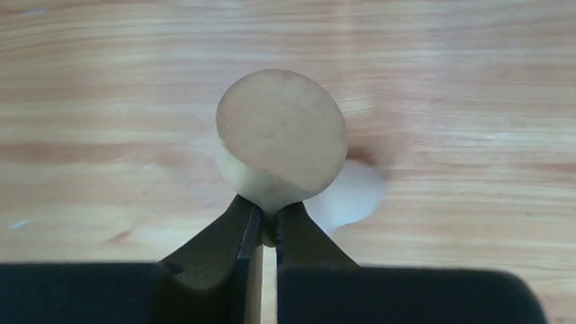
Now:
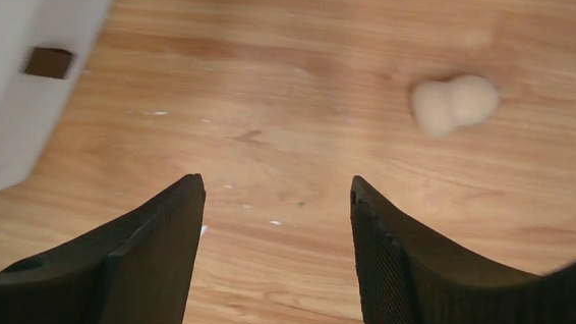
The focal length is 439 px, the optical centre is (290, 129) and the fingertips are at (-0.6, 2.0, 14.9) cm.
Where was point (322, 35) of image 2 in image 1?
[165, 124]
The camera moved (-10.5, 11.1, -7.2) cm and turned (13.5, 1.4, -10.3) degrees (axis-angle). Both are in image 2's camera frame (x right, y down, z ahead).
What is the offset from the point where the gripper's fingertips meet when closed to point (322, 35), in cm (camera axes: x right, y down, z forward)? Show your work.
Same point in image 1: (165, 124)
Lens distortion: small
Without the rotation = (165, 124) rotated by (-13.5, -1.4, 10.3) degrees = (144, 205)
Shift in x = 144 - 322 = -178 px
Pixels from centre = 144 - 290 = -146 px
Depth = (focal length * move right - pixels from centre * move ahead) / shift = (439 * (-10.5) - (-146) * (-7.2)) / (-178) = (-4609.5 - 1051.2) / (-178) = -5660.7 / (-178) = 31.8 cm
Right of the camera = (x - centre x) * depth / focal length = (322 - 290) * 31.8 / 439 = 2.3 cm
Down from the camera = (y - centre y) * depth / focal length = (35 - 129) * 31.8 / 439 = -6.8 cm
Offset = (right, down, depth) - fingertips = (2.3, -6.8, 31.8) - (-0.6, 2.0, 14.9) = (2.9, -8.8, 16.9) cm
Between the fingers? no
